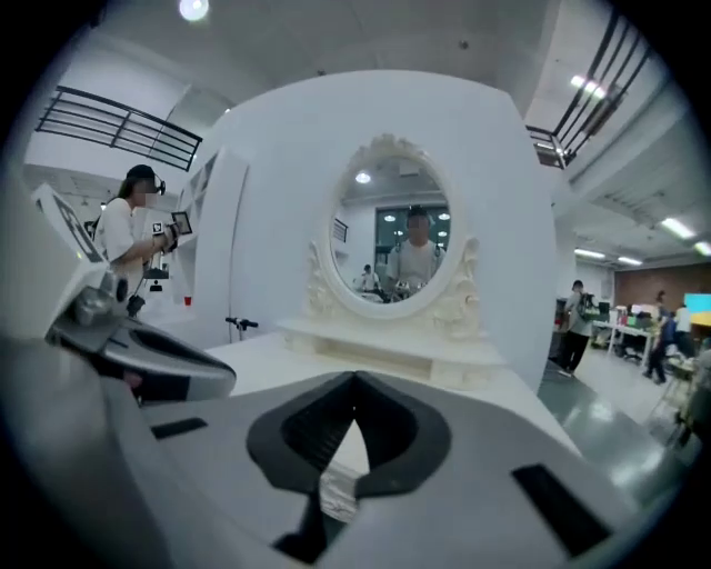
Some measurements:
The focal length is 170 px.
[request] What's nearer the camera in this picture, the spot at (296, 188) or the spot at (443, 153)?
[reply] The spot at (443, 153).
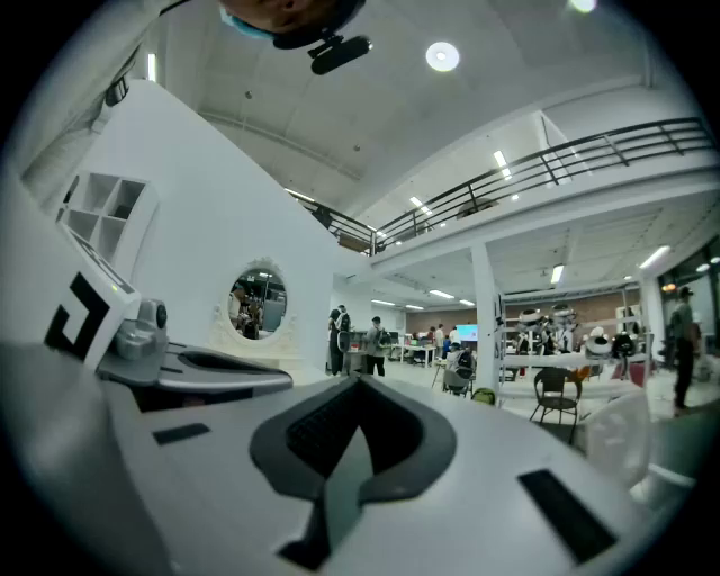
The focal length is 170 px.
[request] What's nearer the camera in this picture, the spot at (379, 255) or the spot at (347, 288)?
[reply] The spot at (379, 255).
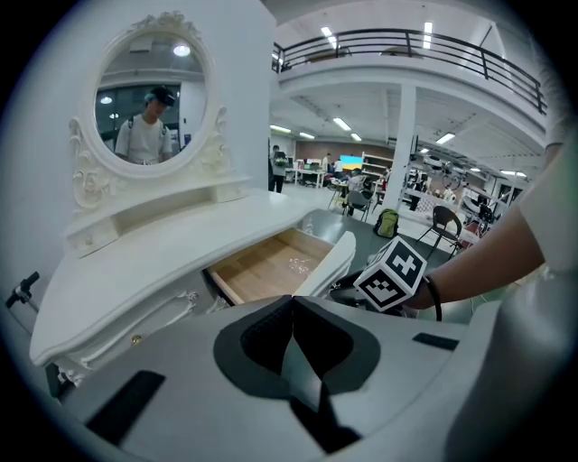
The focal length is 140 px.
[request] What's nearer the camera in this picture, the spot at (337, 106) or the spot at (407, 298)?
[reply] The spot at (407, 298).
